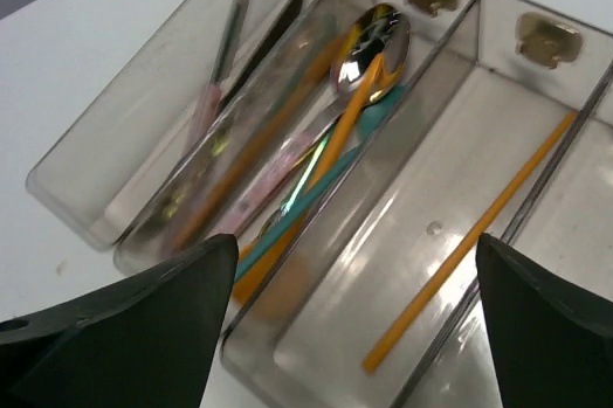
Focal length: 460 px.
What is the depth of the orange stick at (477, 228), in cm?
26.5
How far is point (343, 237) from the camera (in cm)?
26.6
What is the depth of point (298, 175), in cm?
28.2
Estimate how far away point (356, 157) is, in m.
0.226
